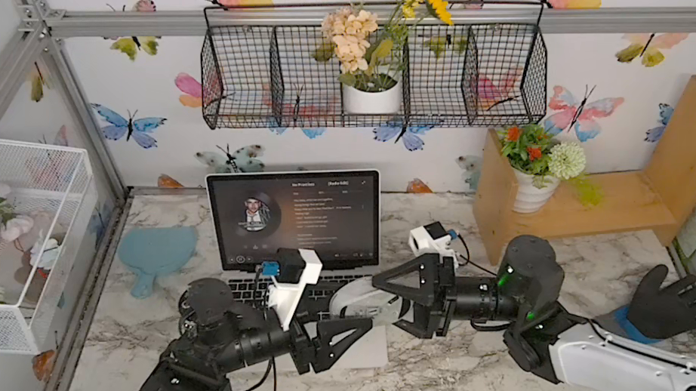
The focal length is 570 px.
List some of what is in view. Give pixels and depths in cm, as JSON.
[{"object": "wooden desktop shelf", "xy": [575, 208], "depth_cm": 109.4}, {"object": "white pot with beige flowers", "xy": [368, 53], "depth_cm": 84.9}, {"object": "green artificial plant with flowers", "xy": [533, 149], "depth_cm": 97.6}, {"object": "white ribbed flower pot", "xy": [527, 199], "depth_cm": 105.5}]
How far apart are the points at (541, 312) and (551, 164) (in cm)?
36.9
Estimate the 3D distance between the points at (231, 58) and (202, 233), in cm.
36.4
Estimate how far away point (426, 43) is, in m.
0.971
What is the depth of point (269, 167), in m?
1.218
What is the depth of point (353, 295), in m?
0.706
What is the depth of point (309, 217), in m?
1.030
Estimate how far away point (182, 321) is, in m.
0.576
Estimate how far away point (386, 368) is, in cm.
97.0
